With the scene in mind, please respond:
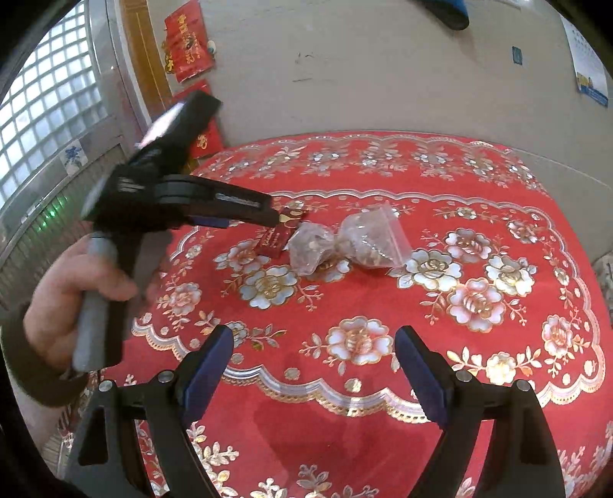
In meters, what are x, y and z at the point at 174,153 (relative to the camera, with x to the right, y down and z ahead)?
(-0.089, -0.071, 0.121)

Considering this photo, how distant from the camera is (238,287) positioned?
243 mm

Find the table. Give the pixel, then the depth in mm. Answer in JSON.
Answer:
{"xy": [498, 268], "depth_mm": 192}

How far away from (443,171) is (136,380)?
52.4 cm

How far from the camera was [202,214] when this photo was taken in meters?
0.138

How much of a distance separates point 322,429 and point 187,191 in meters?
0.181

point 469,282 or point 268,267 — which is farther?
point 268,267

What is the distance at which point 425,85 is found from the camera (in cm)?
39.1

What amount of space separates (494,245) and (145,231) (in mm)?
334

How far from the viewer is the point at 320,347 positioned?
0.600 feet

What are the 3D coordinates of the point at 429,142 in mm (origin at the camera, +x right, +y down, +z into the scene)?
(263, -272, 430)

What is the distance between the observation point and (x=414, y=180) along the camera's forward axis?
326mm

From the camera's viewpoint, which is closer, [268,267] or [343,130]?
[268,267]

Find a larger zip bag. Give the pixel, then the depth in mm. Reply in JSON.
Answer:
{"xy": [370, 239], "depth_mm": 202}

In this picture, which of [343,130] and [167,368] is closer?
[167,368]

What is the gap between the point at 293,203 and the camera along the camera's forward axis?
13.09 inches

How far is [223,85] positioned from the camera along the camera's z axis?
1.676 ft

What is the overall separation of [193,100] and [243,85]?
554 mm

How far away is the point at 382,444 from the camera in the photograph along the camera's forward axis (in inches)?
4.75
